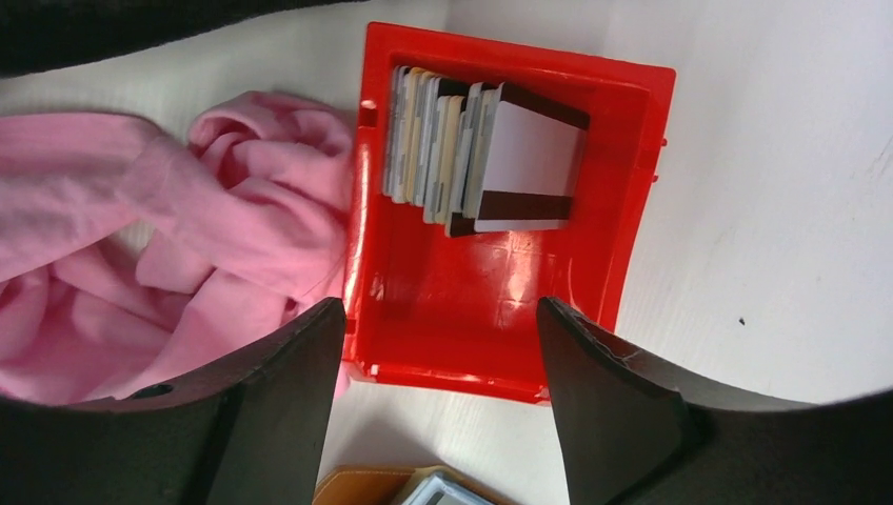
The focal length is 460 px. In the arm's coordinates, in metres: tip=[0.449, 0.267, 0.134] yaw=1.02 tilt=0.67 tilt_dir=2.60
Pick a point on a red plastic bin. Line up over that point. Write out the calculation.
Red plastic bin: at (441, 294)
Spot straight below the gripper: (442, 238)
Error right in the image ≈ 0.000 m
Error up in the image ≈ -0.034 m
Image right, in the arm's axes = (cos(yaw), sin(yaw)) = (cos(1.02), sin(1.02)) = (0.523, 0.852)
Image up, in the arm's axes = (-sin(yaw), cos(yaw)) = (-0.852, 0.523)
Move = error right * image right + error up * image up = 0.000 * (0.523, 0.852) + (-0.034) * (-0.852, 0.523) = (0.029, -0.018) m
Target = tip + move = (0.449, 0.267) + (0.029, -0.018) = (0.478, 0.249) m
Distance to move = sqrt(0.029^2 + (-0.018)^2) = 0.034 m
Lined up to begin with (within 0.02 m)? 0.034 >= 0.02, so no
